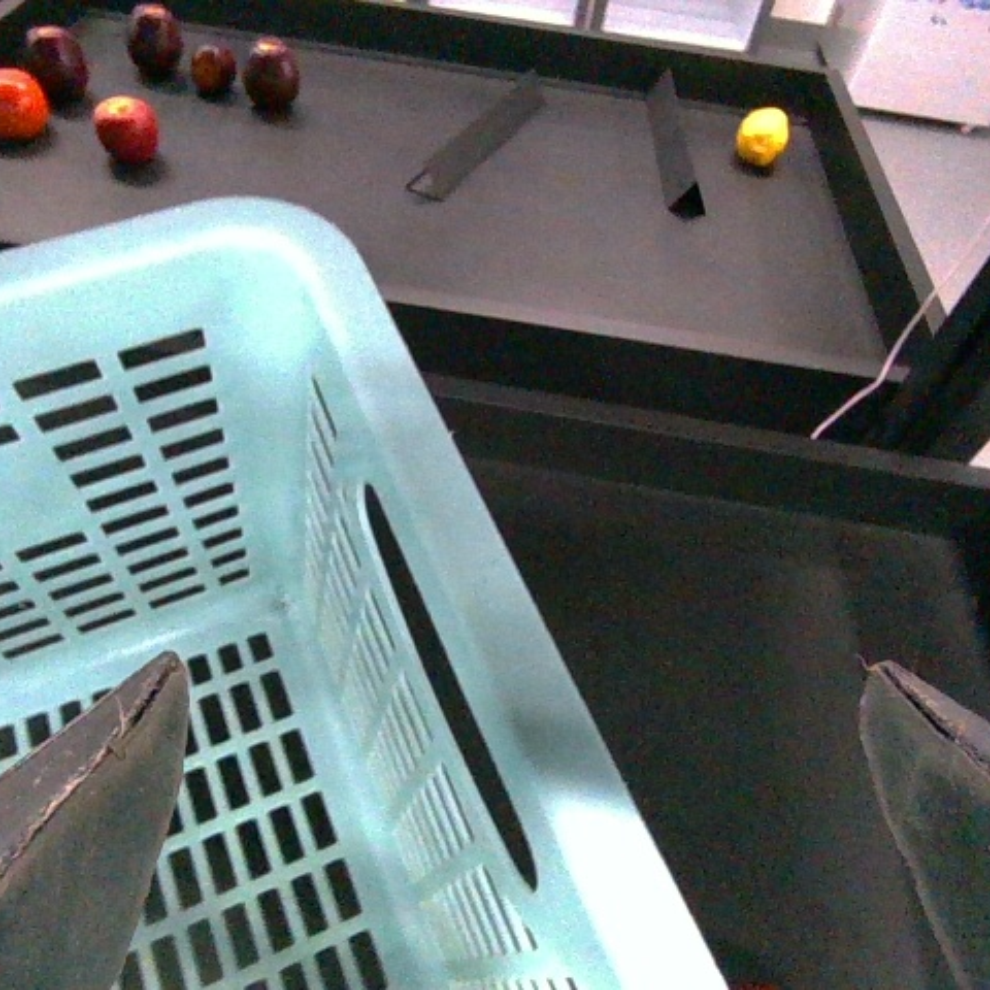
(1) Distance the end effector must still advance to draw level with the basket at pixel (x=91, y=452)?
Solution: 6.2 in
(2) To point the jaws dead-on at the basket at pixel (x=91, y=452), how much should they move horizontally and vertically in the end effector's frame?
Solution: left 4.9 in, down 1.8 in
